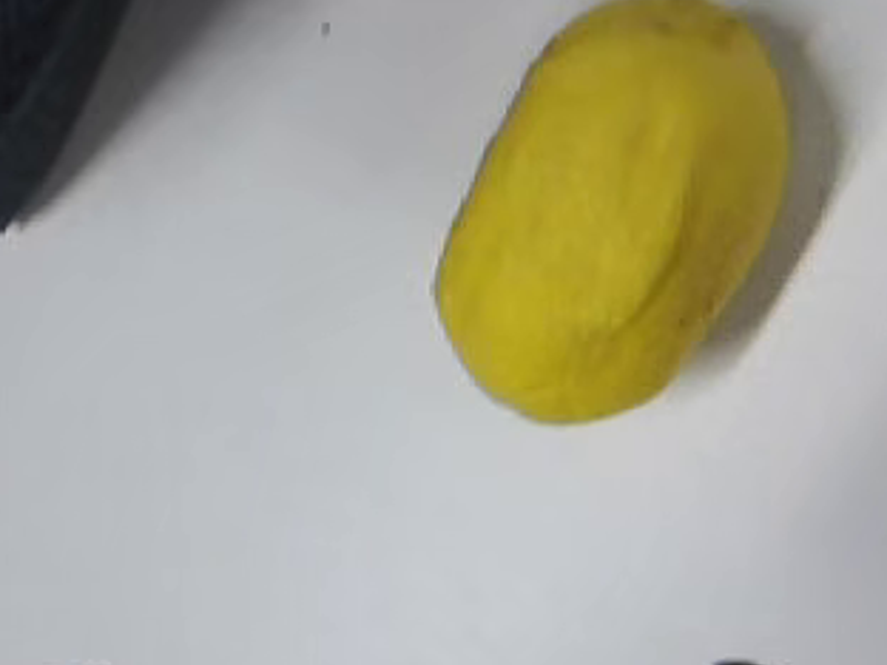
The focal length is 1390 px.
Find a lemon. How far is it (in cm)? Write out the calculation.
Position in the image: (615, 206)
Edge pixels: (514, 411), (729, 7)
Apparent size = sqrt((729 - 514)^2 + (411 - 7)^2) = 458 px
Actual size: about 6.8 cm
Distance from the camera = focal length * actual size / apparent size = 1390 * 6.8 / 458 = 20.6 cm
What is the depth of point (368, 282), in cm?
27.0
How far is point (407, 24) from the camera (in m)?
0.26
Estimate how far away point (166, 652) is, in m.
0.31
